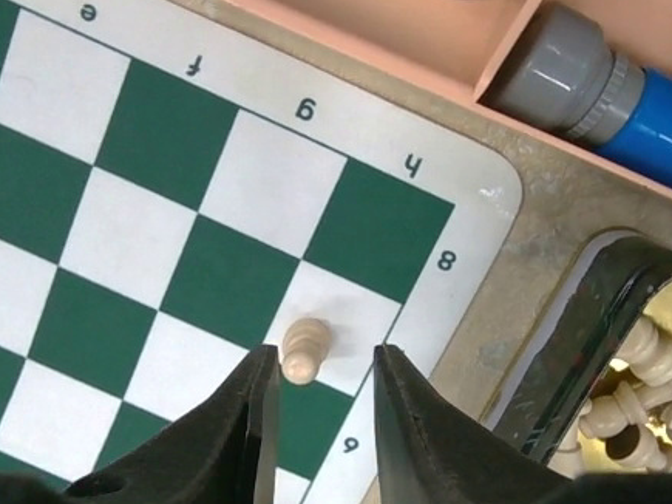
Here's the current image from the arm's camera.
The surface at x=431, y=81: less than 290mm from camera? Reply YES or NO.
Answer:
YES
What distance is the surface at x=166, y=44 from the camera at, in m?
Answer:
0.209m
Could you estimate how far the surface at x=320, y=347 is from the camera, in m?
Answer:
0.221m
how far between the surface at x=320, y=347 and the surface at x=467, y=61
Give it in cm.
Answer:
10.0cm
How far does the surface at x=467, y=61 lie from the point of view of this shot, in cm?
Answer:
17.7cm
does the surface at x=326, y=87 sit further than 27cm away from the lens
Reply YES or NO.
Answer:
NO
